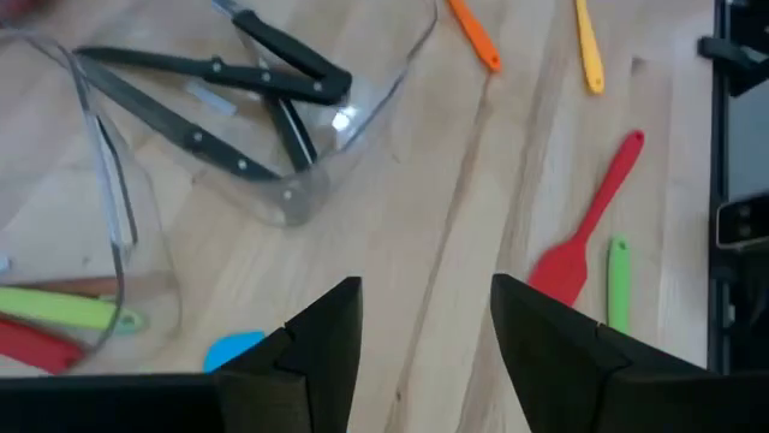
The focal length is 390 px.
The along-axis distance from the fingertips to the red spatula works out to 16.1 centimetres.
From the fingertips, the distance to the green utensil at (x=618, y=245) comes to 26.4 centimetres.
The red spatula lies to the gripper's right.
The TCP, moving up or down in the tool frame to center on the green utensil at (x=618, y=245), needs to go 6.9 centimetres down.
